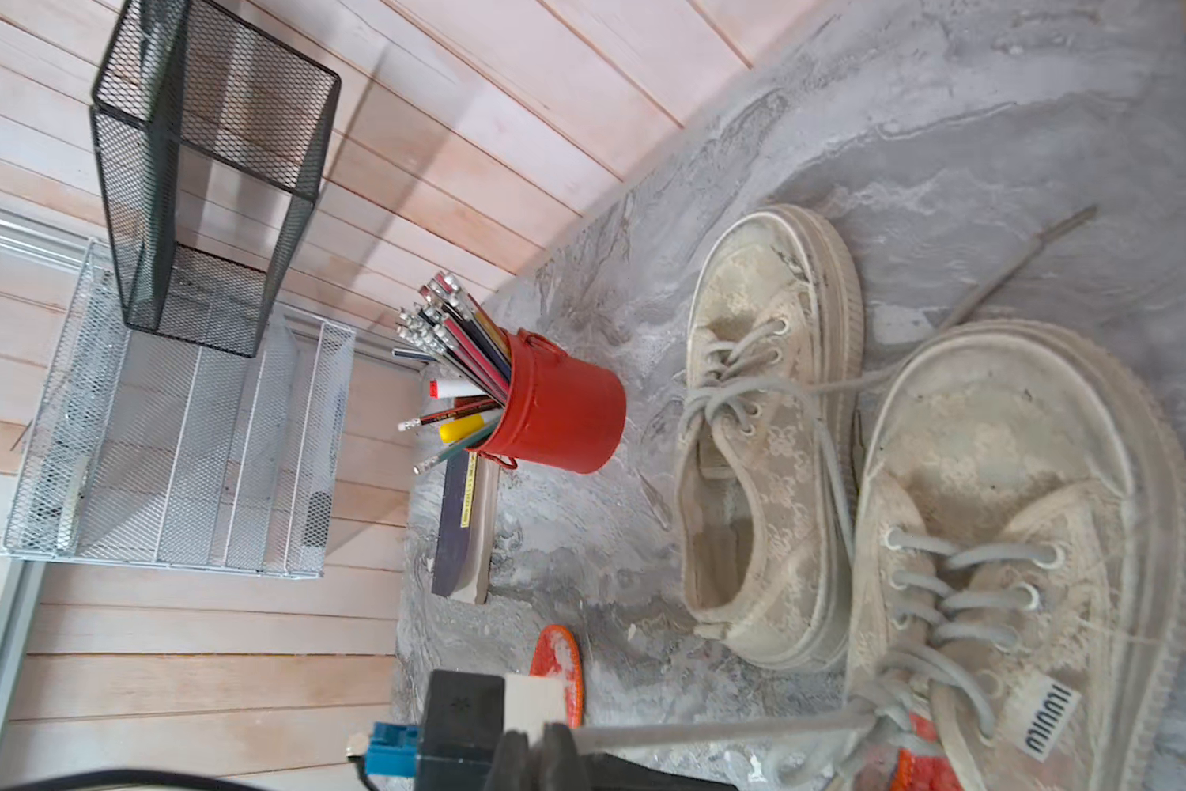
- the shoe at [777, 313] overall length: 9.3 inches
